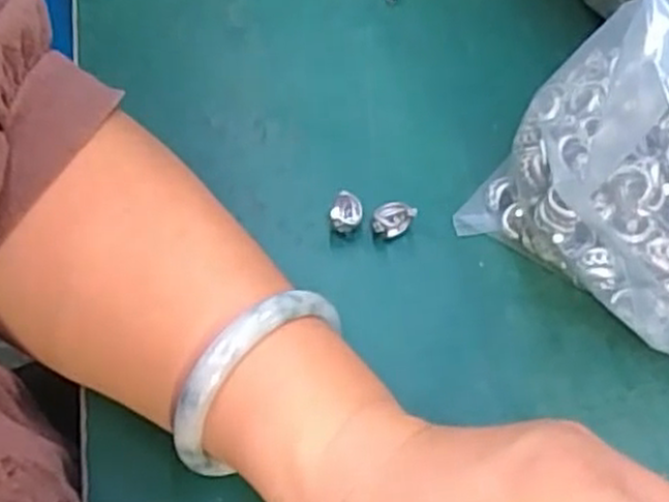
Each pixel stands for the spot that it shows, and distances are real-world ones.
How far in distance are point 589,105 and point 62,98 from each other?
0.203 m

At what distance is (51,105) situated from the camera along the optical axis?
280 mm

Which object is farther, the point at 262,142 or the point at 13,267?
the point at 262,142

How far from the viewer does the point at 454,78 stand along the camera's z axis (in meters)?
0.396

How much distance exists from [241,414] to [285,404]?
0.013m

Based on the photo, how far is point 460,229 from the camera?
0.351 meters

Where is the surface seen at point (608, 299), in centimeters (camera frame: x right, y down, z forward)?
(10.5, 1.8, 29.9)

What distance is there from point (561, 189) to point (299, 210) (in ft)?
0.375

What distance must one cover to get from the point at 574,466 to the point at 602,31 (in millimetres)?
207

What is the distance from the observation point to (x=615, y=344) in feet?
1.072

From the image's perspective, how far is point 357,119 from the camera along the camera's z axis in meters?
0.379

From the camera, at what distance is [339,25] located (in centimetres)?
41.4

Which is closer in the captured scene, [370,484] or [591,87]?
[370,484]

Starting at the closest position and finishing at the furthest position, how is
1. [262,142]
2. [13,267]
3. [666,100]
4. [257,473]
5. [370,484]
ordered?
[370,484]
[257,473]
[13,267]
[666,100]
[262,142]

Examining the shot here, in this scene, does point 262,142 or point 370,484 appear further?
point 262,142

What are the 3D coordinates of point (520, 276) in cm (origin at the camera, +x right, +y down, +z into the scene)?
(8.2, 1.1, 34.2)

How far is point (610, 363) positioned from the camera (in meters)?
0.323

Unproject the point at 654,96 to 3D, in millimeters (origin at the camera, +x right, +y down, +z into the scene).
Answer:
(131, -63, 314)

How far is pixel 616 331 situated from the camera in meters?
0.329

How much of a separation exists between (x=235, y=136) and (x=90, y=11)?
0.363 feet

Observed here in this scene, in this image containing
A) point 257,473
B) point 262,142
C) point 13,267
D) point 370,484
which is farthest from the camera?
point 262,142

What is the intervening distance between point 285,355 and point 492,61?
0.225 meters

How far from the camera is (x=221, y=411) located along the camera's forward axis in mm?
242
